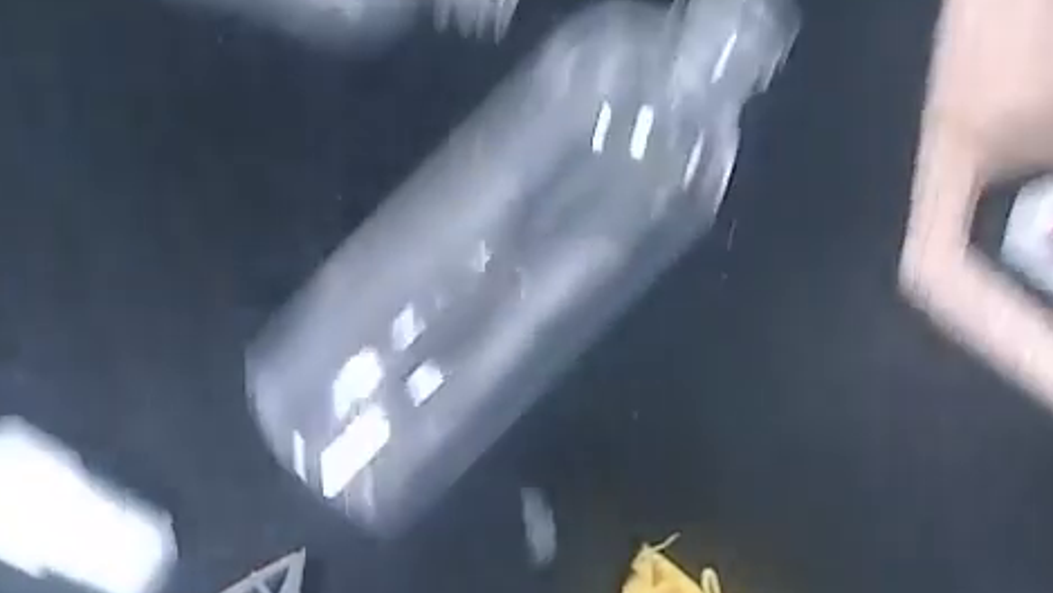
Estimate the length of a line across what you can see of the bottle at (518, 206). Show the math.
Physical size ≈ 5.0 cm
Opposite edges: (451, 139), (621, 309)
Size in pixels = √((621 - 451)² + (309 - 139)²) = 240 px
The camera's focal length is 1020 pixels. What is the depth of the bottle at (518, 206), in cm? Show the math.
Depth = focal length × physical size / size in pixels = 1020 × 5.0 / 240 = 21.2 cm
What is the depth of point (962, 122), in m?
0.193
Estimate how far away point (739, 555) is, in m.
0.216
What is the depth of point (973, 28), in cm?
19.0
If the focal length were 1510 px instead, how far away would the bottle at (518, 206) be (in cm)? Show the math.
Depth = focal length × physical size / size in pixels = 1510 × 5.0 / 240 = 31.5 cm
